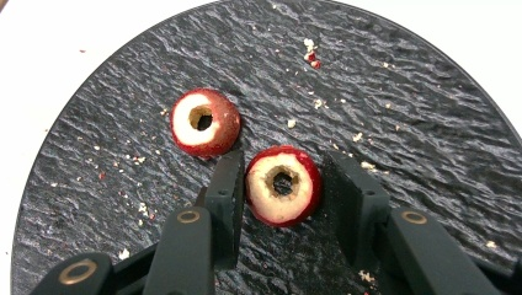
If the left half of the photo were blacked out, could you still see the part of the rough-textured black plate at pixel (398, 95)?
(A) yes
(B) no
(A) yes
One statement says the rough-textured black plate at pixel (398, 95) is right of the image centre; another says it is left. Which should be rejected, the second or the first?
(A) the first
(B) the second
(B) the second
